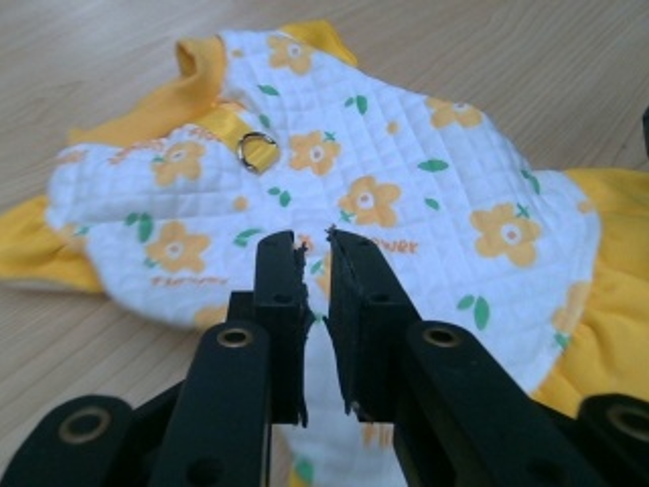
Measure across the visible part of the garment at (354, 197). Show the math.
Actual size ~ 27.0 cm
Edge pixels: (75, 135), (597, 251)
Apparent size = sqrt((597 - 75)**2 + (251 - 135)**2) = 535 px
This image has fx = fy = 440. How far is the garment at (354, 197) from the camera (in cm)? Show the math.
Depth = focal length * actual size / apparent size = 440 * 27.0 / 535 = 22.2 cm
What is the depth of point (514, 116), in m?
0.26
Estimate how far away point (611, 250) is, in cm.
18.9
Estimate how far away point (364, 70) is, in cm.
28.9
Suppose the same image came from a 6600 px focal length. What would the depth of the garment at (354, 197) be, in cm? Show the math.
Depth = focal length * actual size / apparent size = 6600 * 27.0 / 535 = 333.1 cm
